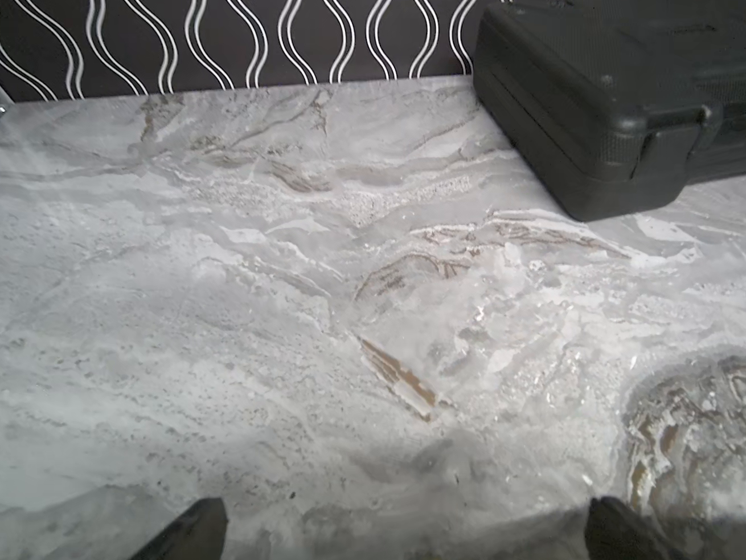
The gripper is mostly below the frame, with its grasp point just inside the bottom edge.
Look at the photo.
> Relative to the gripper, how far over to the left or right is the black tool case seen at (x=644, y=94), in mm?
Right 124 millimetres.
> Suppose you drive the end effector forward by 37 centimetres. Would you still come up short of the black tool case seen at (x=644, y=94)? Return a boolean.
False
